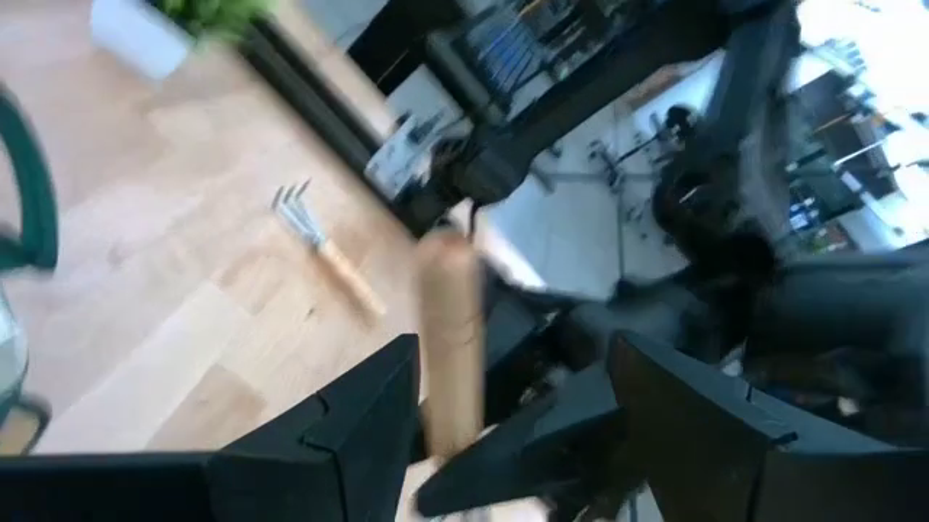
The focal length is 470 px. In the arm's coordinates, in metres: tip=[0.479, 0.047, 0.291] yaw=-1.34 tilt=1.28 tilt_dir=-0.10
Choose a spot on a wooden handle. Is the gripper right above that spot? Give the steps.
Wooden handle: pixel (327, 251)
Where the gripper would land: (450, 379)
Offset right in the image ≈ 0.066 m (measured in the arm's xy plane; from this camera angle, the point appears left of the landing spot)
Offset up in the image ≈ 0.278 m
Image right, in the arm's axes = (cos(yaw), sin(yaw)) = (cos(-1.34), sin(-1.34)) = (0.229, -0.973)
Image up, in the arm's axes = (-sin(yaw), cos(yaw)) = (0.973, 0.229)
Move = offset right · image right + offset up · image up = 0.066 · (0.229, -0.973) + 0.278 · (0.973, 0.229) = (0.286, -0.001) m
Target = tip + move = (0.479, 0.047) + (0.286, -0.001) = (0.765, 0.046) m
Distance to move = √(0.286² + (-0.001)²) = 0.286 m
Lined up (within 0.02 m)? 0.286 ≥ 0.02, so no
